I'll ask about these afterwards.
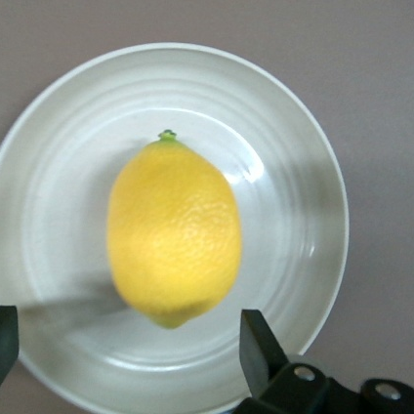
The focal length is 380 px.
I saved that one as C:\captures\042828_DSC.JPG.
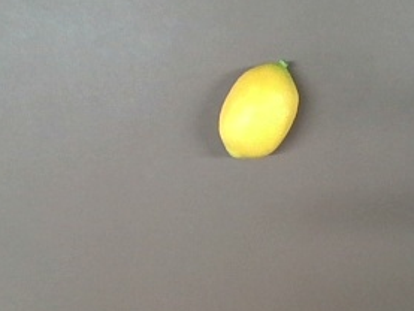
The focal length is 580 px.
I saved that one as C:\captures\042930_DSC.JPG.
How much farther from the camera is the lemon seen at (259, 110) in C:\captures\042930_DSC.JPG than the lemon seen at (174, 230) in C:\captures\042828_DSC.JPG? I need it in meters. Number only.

0.346

